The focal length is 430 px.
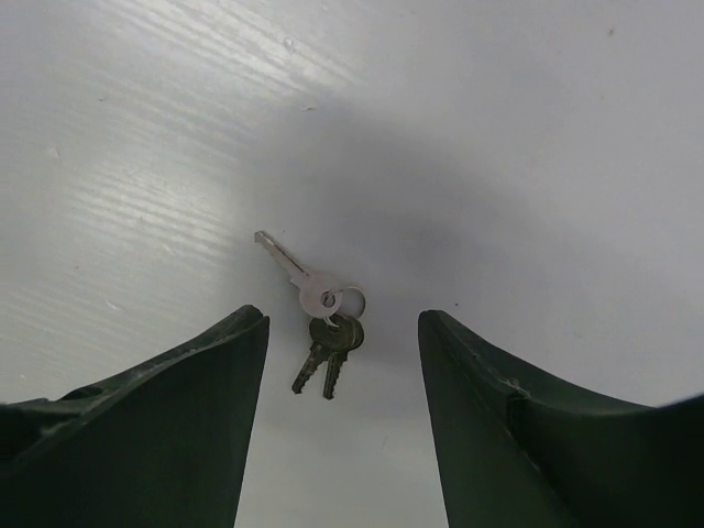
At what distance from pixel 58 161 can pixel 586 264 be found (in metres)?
0.21

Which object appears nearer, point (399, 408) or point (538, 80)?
point (538, 80)

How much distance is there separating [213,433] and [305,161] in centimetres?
10.4

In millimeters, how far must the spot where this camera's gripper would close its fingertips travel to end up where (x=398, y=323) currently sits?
46

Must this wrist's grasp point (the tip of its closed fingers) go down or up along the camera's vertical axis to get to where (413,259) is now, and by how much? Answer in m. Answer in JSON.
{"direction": "up", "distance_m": 0.019}

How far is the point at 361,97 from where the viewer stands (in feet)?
0.52

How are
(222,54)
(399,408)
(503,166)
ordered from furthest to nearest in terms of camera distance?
(399,408)
(503,166)
(222,54)

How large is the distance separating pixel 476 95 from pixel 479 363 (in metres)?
0.11

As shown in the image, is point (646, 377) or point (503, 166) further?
point (646, 377)

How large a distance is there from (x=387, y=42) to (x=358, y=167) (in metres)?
0.04

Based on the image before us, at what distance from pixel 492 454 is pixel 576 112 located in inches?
5.67

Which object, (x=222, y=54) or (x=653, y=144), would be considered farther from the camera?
(x=653, y=144)

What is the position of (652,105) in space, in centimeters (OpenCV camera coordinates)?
(12.1, -6.2, 17.0)

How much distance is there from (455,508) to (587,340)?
13.4 cm

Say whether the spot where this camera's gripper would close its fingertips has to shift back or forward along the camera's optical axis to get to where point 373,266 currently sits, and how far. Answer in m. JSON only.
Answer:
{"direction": "forward", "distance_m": 0.029}

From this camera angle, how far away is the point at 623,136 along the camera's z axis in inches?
6.81

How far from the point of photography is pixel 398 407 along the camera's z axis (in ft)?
0.66

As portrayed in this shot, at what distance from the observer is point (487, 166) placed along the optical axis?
17.0 centimetres

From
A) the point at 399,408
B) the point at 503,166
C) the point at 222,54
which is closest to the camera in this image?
the point at 222,54

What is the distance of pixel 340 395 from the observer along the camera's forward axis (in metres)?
0.20

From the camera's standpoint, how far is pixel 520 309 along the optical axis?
19.2cm

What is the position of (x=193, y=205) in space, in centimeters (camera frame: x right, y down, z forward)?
(-5.9, -2.1, 16.2)

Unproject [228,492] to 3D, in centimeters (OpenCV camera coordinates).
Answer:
(-2.8, 5.4, 10.1)

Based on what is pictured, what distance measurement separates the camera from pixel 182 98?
15.1 cm

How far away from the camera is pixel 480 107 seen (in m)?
0.16

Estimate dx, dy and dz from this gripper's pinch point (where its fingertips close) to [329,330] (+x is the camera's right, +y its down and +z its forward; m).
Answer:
(-0.006, 0.011, 0.033)

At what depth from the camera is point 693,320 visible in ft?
0.67
